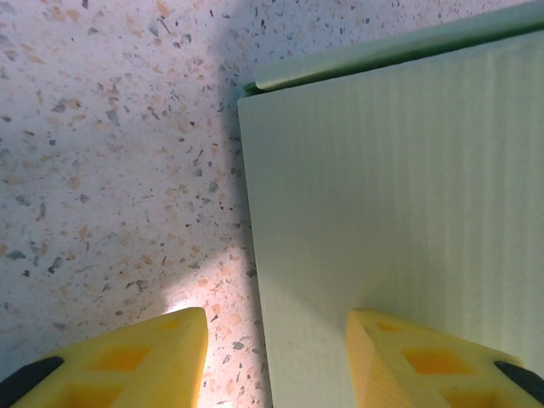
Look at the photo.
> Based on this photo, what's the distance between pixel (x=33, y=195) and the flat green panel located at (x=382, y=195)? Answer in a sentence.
The distance separating pixel (x=33, y=195) and the flat green panel located at (x=382, y=195) is roughly 83 millimeters.
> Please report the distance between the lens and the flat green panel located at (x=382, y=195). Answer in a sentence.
Seen from the camera, the flat green panel located at (x=382, y=195) lies at a depth of 81 millimeters.
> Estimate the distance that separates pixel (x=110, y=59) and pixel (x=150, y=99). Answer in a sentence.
The distance separating pixel (x=110, y=59) and pixel (x=150, y=99) is roughly 14 millimeters.
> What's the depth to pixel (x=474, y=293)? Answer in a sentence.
Pixel (x=474, y=293) appears at a camera distance of 72 millimeters.
